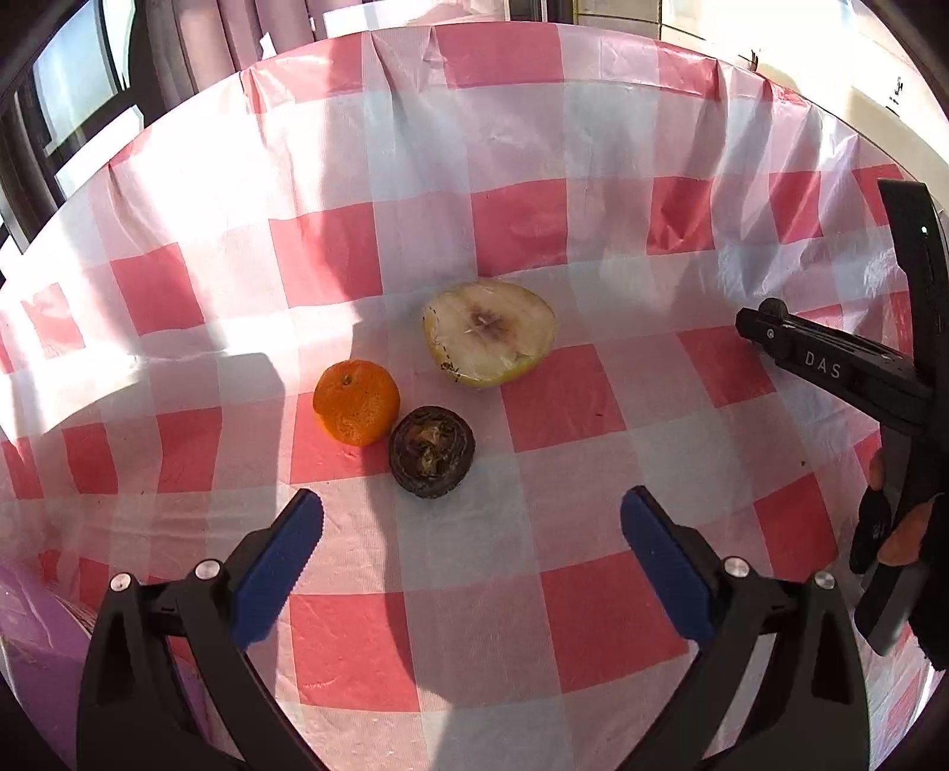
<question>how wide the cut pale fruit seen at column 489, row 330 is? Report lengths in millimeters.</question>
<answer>63 mm</answer>
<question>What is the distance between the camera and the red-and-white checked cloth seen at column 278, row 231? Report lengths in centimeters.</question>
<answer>15 cm</answer>
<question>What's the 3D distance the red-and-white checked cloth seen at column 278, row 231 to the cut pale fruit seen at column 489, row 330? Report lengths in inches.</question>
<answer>5 in</answer>
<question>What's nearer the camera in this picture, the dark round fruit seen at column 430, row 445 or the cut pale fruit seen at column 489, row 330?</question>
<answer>the dark round fruit</answer>
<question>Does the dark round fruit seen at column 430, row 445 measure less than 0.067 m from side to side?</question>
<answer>yes</answer>
